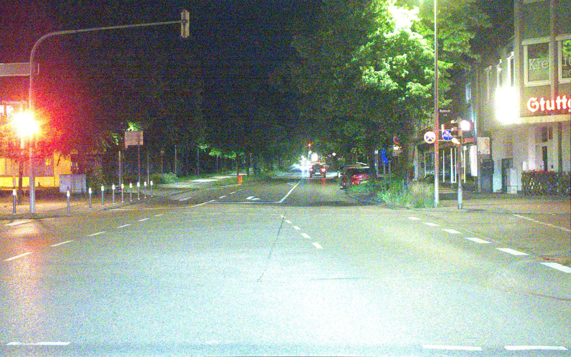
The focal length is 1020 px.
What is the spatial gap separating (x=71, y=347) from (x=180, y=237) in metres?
13.0

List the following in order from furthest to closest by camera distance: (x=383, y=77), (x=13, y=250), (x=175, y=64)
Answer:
(x=175, y=64)
(x=383, y=77)
(x=13, y=250)

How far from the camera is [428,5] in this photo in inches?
1573

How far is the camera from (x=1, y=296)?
1164 centimetres

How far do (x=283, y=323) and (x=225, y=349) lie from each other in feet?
4.46

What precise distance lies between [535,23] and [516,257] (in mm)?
25108

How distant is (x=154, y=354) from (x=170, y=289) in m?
4.30

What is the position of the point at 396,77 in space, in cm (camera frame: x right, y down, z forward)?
(429, -367, 3880)

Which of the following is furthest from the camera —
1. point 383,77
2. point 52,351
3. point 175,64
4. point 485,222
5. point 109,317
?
point 175,64

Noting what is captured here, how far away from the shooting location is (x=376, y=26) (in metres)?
40.1

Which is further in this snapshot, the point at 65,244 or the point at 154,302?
the point at 65,244

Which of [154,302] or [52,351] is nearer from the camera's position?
[52,351]

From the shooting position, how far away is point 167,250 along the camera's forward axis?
18.1m

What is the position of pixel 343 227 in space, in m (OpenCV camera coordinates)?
(1.52, 1.33, 26.14)

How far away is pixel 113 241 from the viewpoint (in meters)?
20.0

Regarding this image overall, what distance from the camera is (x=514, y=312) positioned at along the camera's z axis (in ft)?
35.1

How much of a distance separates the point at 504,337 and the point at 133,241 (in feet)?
40.3

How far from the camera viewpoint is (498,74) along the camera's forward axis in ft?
163

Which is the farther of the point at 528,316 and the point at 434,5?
the point at 434,5

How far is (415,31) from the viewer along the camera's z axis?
3821 centimetres

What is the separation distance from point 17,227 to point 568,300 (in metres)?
17.4

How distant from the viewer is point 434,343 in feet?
29.1

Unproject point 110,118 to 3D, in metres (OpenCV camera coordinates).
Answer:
(-9.80, -3.19, 57.82)
